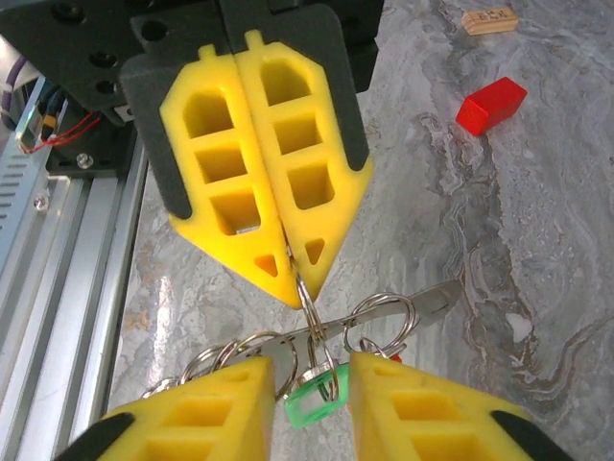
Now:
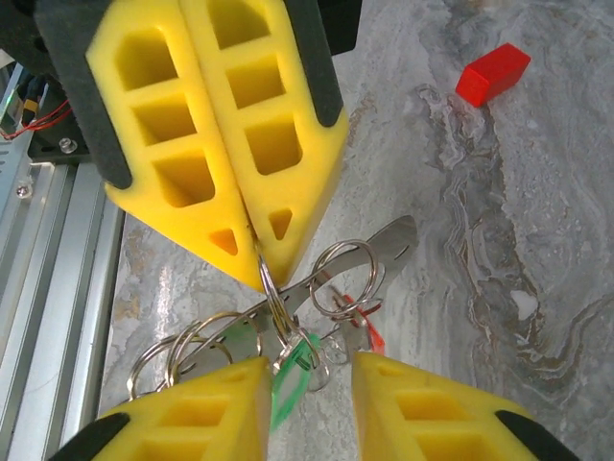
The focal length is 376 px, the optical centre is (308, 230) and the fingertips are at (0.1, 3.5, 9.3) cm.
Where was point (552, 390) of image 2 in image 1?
[545, 411]
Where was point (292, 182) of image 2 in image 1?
[325, 216]
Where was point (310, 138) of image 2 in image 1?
[341, 180]
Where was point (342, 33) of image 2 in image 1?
[355, 76]
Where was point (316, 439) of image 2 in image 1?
[316, 453]
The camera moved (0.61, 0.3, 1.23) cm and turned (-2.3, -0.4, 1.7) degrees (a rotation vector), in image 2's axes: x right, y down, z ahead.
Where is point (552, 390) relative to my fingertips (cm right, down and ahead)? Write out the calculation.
In image 1: (545, 411)
Lens distortion: small
Corrected for the turn = (545, 411) rotated by (2.3, 0.4, -1.7) degrees = (549, 387)
Parallax in x = 549 - 552 = -3 px, too small to triangulate
Estimated depth ≈ 23.9 cm
Right of the camera ≈ 15.7 cm
Down from the camera ≈ 10.3 cm
Offset = (right, down, depth) - fingertips = (15.7, 10.3, 23.9) - (0.1, 3.5, 9.3) = (15.6, 6.8, 14.6) cm
Would the fingertips close on that exact spot? no
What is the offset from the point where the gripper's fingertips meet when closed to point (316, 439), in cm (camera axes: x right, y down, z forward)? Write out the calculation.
In image 1: (316, 453)
Lens distortion: small
Corrected for the turn = (316, 453) rotated by (2.3, 0.4, -1.7) degrees = (325, 433)
Parallax in x = 325 - 316 = 9 px, too small to triangulate
Estimated depth ≈ 22.5 cm
Right of the camera = (x - centre x) × depth / focal length = (316 - 308) × 22.5 / 376 = 0.5 cm
Down from the camera = (y - centre y) × depth / focal length = (439 - 230) × 22.5 / 376 = 12.5 cm
Offset = (right, down, depth) - fingertips = (0.5, 12.5, 22.5) - (0.1, 3.5, 9.3) = (0.4, 9.0, 13.2) cm
Would the fingertips close on that exact spot? no
